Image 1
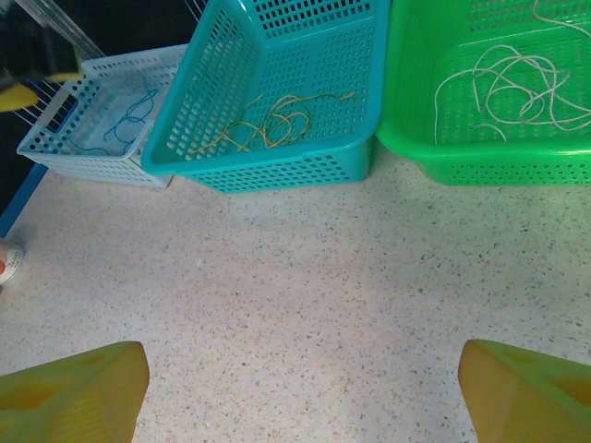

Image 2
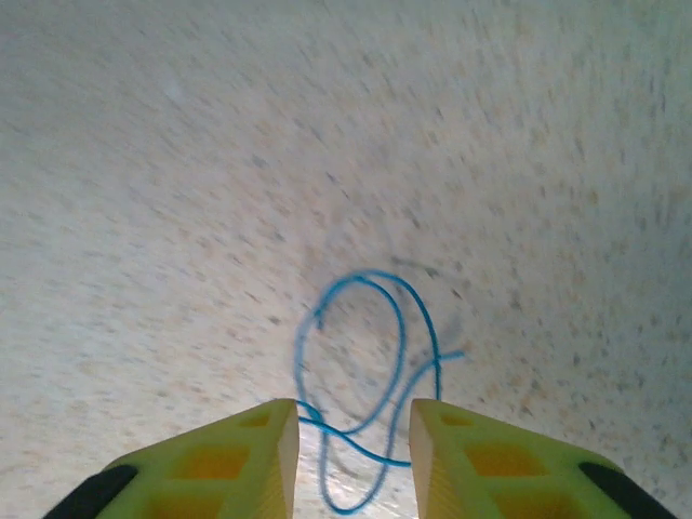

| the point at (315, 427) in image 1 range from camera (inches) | 11.7 |
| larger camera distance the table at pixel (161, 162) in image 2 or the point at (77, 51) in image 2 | point at (77, 51) in image 2 |
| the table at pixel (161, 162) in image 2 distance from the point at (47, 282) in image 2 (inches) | 3.9 |
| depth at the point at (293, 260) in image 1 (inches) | 15.0 |
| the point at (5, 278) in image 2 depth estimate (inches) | 9.9 |
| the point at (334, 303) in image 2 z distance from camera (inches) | 6.9 |
